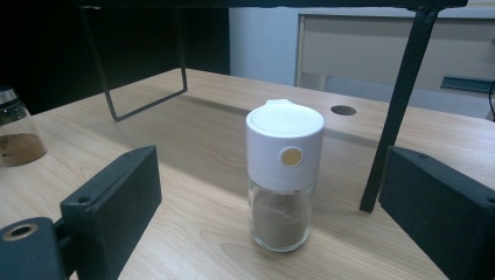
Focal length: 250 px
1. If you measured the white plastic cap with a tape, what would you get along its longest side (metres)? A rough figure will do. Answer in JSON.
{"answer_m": 0.10}
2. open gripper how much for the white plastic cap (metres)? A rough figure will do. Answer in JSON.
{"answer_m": 0.07}
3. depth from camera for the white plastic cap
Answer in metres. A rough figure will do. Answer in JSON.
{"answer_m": 0.24}
